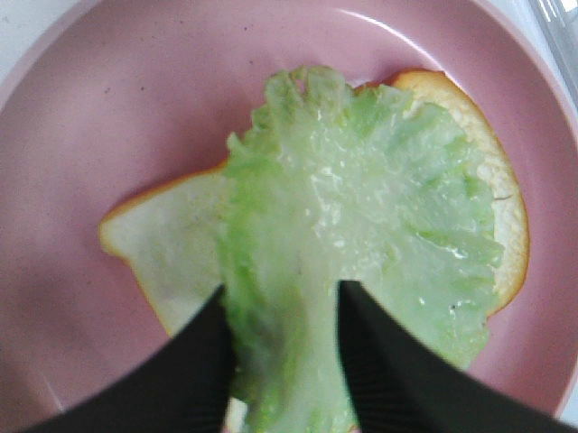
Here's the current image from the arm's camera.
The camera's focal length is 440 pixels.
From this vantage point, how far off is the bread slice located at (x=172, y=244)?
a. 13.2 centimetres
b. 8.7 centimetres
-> a
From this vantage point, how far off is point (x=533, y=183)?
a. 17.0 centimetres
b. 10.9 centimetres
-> a
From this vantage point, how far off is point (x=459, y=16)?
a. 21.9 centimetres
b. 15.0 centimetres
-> b
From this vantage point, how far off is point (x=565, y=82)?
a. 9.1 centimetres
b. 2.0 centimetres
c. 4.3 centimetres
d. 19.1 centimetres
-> d
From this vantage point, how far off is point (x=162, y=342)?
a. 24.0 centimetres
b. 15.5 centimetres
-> b
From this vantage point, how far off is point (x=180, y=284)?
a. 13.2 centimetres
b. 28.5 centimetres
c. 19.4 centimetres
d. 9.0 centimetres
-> a
